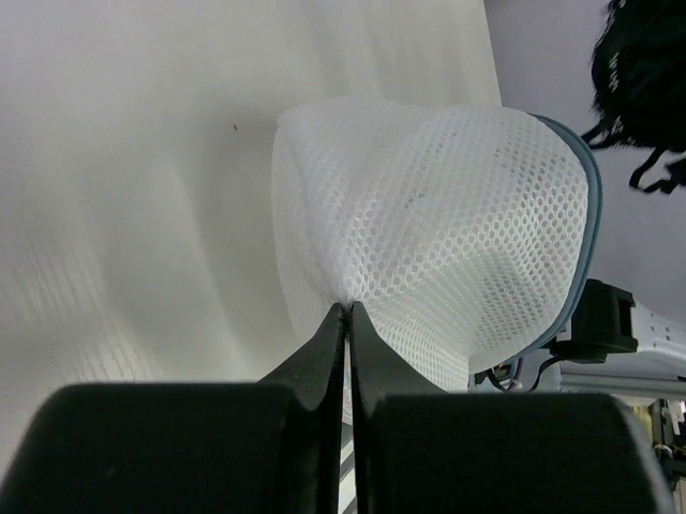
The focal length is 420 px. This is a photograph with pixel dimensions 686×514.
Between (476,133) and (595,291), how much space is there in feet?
1.123

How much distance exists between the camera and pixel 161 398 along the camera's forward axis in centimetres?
3.4

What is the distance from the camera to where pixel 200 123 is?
223 millimetres

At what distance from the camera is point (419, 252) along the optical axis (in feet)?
0.506

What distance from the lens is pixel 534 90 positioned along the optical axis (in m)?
0.694

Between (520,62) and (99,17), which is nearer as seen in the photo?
(99,17)

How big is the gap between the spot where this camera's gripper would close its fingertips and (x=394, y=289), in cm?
2.0

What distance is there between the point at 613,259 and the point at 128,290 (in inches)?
30.41

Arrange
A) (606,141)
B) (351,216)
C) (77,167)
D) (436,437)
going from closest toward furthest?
(436,437)
(351,216)
(77,167)
(606,141)

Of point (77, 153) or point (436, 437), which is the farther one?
point (77, 153)

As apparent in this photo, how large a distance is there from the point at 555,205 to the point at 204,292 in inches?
6.67

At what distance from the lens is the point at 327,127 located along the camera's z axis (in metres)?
0.163

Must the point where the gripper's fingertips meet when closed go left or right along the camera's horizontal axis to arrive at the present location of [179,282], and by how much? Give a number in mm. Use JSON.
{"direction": "left", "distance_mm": 82}

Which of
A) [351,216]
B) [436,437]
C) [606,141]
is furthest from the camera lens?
[606,141]

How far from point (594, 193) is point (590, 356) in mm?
332

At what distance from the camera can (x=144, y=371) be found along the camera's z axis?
18.9 cm

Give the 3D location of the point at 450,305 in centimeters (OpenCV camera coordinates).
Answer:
(4.2, 1.9, 17.2)

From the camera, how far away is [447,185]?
16.2 centimetres

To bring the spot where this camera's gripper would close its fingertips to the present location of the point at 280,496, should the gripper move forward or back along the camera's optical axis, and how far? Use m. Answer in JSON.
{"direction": "back", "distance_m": 0.114}

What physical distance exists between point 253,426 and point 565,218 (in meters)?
0.166

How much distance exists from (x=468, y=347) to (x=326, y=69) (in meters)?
0.231

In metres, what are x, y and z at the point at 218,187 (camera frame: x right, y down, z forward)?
(-0.071, -0.039, 0.229)

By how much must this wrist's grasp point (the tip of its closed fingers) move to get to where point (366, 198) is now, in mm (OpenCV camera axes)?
(8, -40, 3)

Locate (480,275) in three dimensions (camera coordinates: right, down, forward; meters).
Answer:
(0.053, 0.007, 0.169)

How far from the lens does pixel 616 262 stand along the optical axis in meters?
0.721

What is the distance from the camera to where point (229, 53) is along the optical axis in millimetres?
243

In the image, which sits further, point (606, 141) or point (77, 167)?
point (606, 141)
